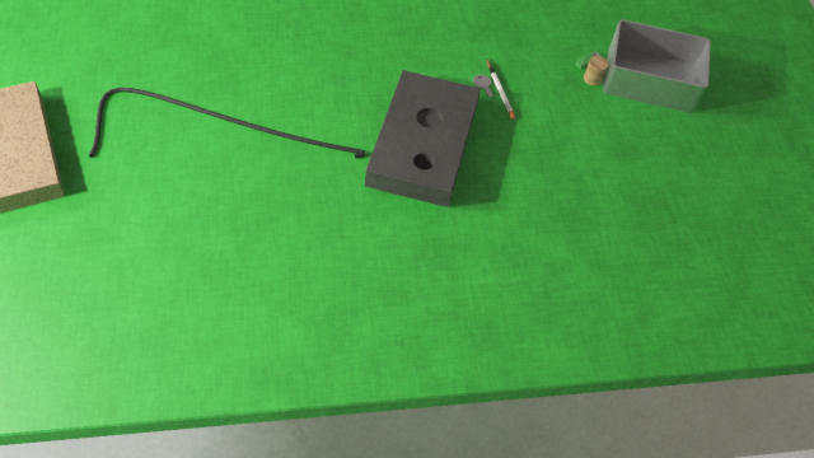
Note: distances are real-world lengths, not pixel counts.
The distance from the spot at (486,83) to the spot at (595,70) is 16 cm.
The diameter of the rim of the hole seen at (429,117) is 4 cm.
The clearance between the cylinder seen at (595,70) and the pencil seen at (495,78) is 13 cm.
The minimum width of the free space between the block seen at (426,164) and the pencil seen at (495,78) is 4 cm.
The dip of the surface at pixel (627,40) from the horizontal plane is 90°.
